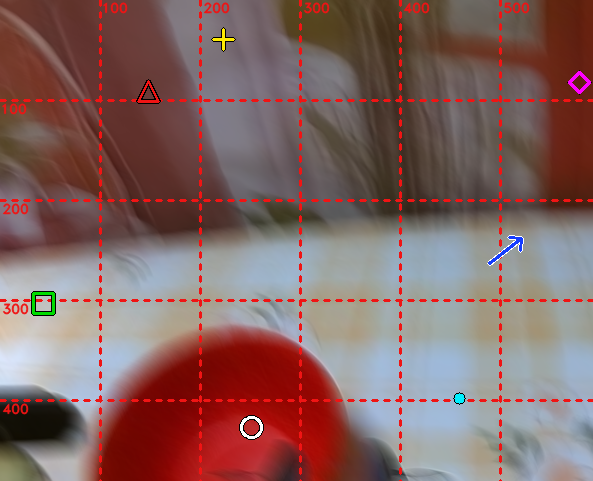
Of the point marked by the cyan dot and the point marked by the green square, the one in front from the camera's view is the point marked by the cyan dot.
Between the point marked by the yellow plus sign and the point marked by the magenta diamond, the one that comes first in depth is the point marked by the magenta diamond.
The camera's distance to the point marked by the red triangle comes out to 16.9 inches.
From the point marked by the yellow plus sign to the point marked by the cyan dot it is 12.7 inches.
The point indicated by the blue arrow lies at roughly 12.7 inches from the camera.
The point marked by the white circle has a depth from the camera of 8.0 inches.
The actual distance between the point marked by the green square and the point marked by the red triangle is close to 8.5 inches.
